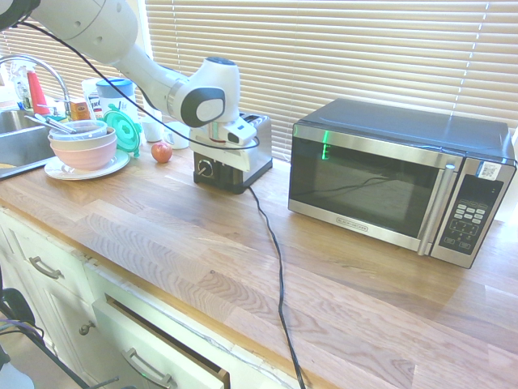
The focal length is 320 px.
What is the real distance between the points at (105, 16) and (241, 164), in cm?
42.3
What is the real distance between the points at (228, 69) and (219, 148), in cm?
20.2
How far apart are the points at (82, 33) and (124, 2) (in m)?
0.08
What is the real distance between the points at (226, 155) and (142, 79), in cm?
25.5
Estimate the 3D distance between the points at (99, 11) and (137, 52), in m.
0.18
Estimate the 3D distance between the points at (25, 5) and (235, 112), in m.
0.45
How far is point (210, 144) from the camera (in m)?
0.82
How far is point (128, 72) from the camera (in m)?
0.62
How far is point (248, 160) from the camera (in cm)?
76.7
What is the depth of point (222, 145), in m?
0.80
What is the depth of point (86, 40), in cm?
45.1
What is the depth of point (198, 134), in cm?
82.1
